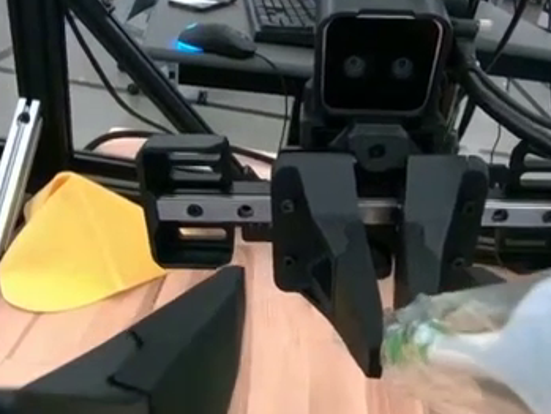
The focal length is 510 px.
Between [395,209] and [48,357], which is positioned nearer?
[395,209]

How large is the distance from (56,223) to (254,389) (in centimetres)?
21.2

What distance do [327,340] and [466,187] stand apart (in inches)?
11.13

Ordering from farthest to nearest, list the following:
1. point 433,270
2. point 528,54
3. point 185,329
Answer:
point 528,54 > point 433,270 > point 185,329

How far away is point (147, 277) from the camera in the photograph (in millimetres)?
458

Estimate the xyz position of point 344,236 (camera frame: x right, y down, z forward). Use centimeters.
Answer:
(2.2, 0.9, 16.4)

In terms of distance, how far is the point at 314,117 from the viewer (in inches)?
8.33

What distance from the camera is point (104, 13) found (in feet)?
1.47

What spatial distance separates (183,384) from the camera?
70mm

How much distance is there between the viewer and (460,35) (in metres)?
0.19

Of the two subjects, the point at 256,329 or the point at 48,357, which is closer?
the point at 48,357

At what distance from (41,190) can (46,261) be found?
0.07m

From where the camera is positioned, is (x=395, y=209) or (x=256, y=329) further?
(x=256, y=329)

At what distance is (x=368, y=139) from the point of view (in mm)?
198

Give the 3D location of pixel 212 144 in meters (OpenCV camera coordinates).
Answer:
(-0.024, -0.024, 0.197)

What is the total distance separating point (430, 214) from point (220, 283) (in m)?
0.10

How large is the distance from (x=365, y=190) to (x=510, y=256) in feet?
0.23

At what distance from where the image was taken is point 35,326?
40.5 centimetres

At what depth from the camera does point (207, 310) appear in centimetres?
8.3

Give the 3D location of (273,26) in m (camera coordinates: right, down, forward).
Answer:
(-0.002, -0.313, 0.885)

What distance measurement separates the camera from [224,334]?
0.09 m

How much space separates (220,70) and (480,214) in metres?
0.68

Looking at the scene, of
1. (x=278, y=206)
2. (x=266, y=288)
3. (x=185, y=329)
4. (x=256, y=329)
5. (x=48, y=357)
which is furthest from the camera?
(x=266, y=288)
